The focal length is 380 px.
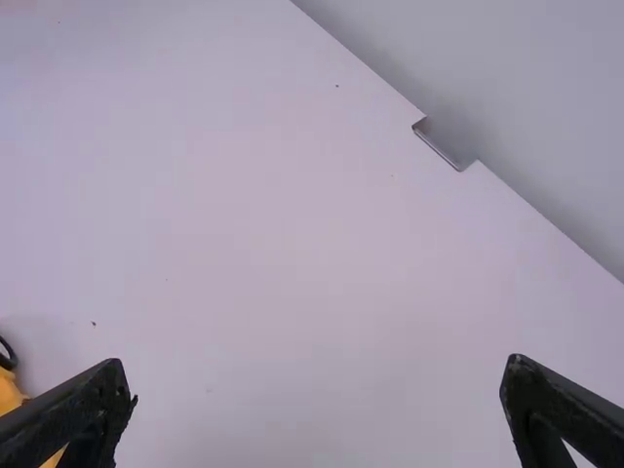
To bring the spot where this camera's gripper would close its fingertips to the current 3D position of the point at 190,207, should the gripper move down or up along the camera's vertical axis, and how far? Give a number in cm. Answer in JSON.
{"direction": "up", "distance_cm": 5.8}

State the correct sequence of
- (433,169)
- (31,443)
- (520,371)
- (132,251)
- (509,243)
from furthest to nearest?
(433,169) → (509,243) → (132,251) → (520,371) → (31,443)

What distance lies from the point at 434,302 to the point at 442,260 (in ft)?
0.123

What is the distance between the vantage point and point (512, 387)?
0.293 feet

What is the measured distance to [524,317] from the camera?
0.952 ft

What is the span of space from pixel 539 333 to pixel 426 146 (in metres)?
0.186

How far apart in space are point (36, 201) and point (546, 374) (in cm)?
30.2

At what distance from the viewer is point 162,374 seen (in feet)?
0.728

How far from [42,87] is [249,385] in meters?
0.286

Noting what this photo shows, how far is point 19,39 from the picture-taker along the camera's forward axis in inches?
12.74

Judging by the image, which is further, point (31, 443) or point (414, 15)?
point (414, 15)

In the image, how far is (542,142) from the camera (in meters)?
0.339

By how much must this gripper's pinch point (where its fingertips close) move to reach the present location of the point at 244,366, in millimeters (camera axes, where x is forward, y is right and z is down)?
(138, -43, 43)

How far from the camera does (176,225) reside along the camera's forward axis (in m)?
0.269

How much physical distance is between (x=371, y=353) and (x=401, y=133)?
0.695ft

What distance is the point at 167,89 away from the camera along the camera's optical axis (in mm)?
330

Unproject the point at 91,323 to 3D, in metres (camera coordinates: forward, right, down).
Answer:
(0.228, -0.133, 0.051)

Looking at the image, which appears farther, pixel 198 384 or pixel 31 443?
pixel 198 384

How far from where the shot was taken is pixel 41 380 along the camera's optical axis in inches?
8.21

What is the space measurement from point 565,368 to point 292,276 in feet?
0.690

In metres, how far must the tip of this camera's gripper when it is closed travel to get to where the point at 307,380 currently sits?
0.151

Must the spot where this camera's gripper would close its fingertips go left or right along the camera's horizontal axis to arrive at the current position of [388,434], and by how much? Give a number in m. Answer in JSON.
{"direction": "right", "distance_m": 0.045}

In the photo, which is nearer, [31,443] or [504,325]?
[31,443]

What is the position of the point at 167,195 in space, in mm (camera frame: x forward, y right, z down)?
(280, -107, -32)

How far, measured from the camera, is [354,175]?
1.064 feet

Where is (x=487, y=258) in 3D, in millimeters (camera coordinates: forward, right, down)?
(311, 142, 16)

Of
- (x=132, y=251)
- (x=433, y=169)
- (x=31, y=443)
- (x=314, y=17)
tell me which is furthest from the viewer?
(x=314, y=17)
